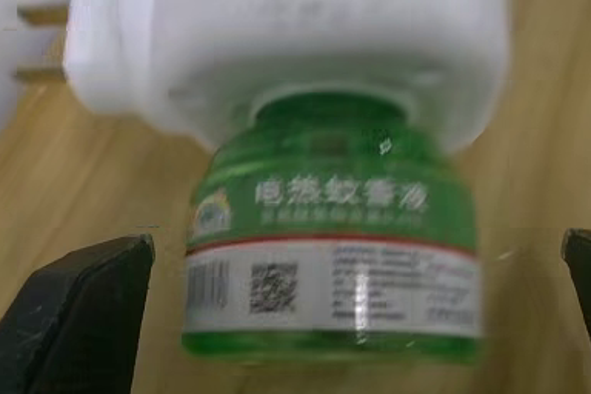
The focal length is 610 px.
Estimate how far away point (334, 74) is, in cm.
8.1
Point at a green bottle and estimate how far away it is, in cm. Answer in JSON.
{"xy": [331, 250], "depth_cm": 7.9}
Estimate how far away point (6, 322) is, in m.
0.070
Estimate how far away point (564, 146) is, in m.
0.125
